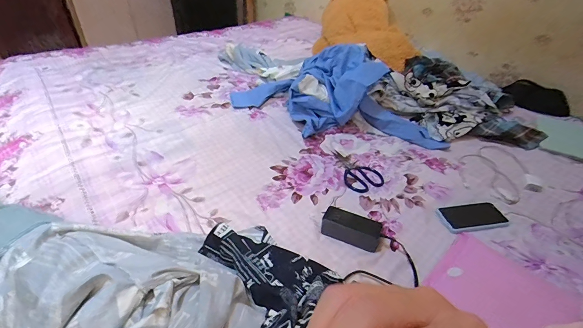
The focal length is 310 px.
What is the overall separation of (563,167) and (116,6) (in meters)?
2.551

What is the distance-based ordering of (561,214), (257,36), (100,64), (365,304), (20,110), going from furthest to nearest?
(257,36) → (100,64) → (20,110) → (561,214) → (365,304)

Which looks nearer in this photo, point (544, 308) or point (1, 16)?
point (544, 308)

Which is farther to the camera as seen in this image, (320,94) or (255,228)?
(320,94)

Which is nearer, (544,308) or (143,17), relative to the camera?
(544,308)

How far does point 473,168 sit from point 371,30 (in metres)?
0.703

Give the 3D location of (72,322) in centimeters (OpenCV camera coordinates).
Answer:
(-30.0, 21.7, 42.8)

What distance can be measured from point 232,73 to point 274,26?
2.398ft

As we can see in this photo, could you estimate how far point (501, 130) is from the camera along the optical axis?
104.9 cm

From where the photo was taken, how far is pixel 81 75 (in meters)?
1.262

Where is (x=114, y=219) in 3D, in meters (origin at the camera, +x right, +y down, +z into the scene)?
(-0.397, 0.125, 0.700)

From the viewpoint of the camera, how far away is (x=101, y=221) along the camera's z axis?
0.702 m

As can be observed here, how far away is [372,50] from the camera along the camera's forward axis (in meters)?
1.281

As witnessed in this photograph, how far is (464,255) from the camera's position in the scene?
2.143ft

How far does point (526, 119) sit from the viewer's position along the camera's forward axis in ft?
4.015

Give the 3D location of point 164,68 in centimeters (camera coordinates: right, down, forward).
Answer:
(-55.9, -41.8, 136.9)

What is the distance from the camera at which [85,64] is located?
4.379 feet

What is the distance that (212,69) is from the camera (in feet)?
4.552

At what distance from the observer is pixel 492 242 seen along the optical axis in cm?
71.0

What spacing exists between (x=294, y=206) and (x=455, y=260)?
14.47 inches

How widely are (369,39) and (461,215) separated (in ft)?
2.729

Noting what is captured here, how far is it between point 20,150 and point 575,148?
172.7 centimetres

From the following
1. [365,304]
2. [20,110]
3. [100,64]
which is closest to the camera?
[365,304]
